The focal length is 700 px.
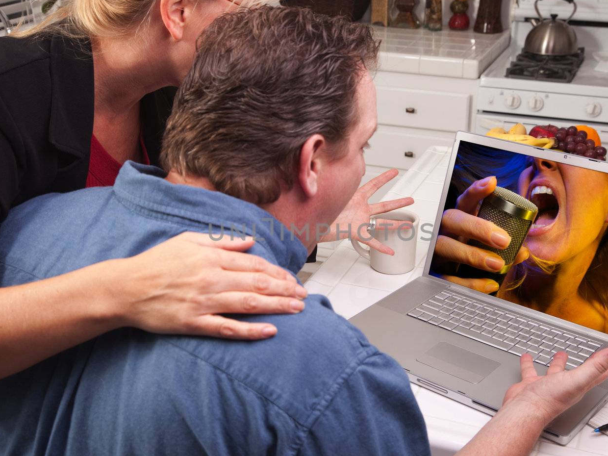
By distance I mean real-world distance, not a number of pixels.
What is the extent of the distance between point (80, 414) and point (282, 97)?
379mm

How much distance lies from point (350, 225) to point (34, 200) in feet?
2.17

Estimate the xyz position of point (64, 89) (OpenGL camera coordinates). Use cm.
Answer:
(-38, 22, -111)

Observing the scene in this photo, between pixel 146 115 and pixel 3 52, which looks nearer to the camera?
pixel 3 52

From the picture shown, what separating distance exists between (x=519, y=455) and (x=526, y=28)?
9.48 feet

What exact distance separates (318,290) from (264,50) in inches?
25.8

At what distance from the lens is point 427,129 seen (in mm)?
3093

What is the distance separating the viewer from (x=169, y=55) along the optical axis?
117 cm

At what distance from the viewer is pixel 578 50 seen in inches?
124

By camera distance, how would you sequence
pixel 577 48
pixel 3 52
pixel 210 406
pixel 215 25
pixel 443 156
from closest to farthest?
pixel 210 406, pixel 215 25, pixel 3 52, pixel 443 156, pixel 577 48

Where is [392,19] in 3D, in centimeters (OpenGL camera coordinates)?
(46, 109, -364)

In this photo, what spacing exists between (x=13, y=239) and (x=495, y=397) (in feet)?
2.24

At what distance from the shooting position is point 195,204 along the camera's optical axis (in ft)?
2.38

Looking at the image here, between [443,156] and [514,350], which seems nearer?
[514,350]

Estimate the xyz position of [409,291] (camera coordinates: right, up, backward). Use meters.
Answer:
(0.19, -0.12, -1.28)

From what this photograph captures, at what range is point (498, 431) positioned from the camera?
89cm

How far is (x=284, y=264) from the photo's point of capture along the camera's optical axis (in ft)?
2.65

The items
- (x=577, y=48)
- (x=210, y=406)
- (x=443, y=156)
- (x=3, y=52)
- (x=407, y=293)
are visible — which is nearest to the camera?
(x=210, y=406)

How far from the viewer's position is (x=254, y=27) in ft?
2.55

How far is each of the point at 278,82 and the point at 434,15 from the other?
296 centimetres

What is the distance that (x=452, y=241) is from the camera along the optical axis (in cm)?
129

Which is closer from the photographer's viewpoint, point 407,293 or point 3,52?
point 3,52

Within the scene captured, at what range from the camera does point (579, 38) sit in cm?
328
